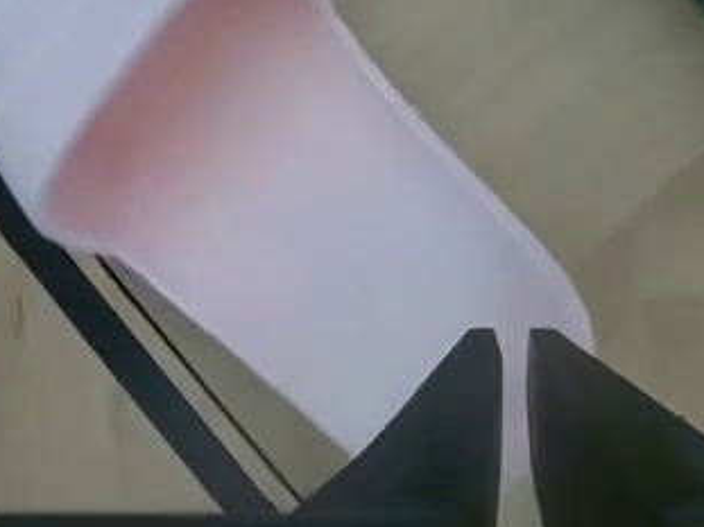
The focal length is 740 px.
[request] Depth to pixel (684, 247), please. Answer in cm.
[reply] 34.0
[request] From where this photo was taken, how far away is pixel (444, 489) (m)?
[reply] 0.062
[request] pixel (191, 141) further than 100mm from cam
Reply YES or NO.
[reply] YES
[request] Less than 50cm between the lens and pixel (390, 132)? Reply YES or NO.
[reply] YES
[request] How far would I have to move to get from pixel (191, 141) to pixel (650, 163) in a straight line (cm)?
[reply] 13.3
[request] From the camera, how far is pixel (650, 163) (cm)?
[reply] 20.9
